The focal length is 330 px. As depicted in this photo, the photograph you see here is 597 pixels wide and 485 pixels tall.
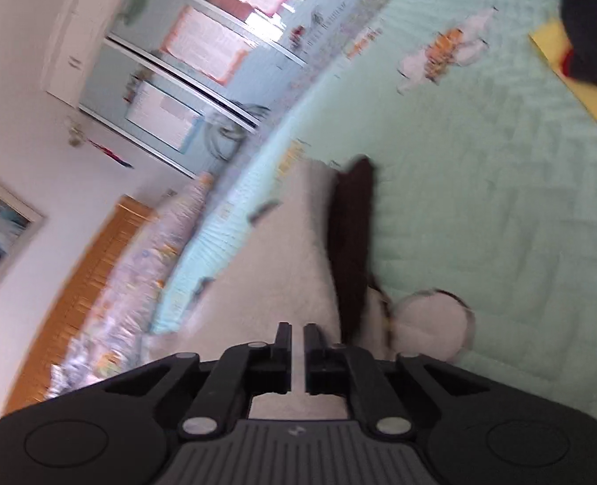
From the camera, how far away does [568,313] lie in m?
0.086

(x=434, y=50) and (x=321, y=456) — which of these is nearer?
(x=321, y=456)

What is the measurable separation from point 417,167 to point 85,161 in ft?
8.831

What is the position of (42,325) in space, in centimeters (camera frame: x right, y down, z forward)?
(-130.4, 41.4, 126.2)

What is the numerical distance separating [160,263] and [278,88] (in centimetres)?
169.2

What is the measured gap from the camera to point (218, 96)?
239.4 centimetres

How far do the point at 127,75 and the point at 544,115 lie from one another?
2925 millimetres

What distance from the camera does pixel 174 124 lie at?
8.294ft

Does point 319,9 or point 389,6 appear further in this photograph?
point 319,9

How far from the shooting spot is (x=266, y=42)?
2090 millimetres

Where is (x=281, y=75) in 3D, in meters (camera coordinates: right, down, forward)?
(-0.125, -1.260, 2.261)

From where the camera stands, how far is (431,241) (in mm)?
172

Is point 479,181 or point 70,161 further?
point 70,161

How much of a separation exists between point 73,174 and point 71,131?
1.586 feet

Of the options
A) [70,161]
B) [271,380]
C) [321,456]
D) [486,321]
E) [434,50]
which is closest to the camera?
[321,456]

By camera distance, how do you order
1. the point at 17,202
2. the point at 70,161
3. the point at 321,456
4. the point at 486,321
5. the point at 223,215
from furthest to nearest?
the point at 70,161 → the point at 17,202 → the point at 223,215 → the point at 486,321 → the point at 321,456

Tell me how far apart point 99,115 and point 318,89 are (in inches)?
104.78

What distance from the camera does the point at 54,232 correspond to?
1.698m

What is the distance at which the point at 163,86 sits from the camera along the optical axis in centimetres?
231.2

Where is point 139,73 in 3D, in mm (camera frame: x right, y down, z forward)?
(-1295, -1393, 2222)

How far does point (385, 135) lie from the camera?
28.9 centimetres

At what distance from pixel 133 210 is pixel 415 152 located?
2166 mm

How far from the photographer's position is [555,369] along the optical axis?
80 mm
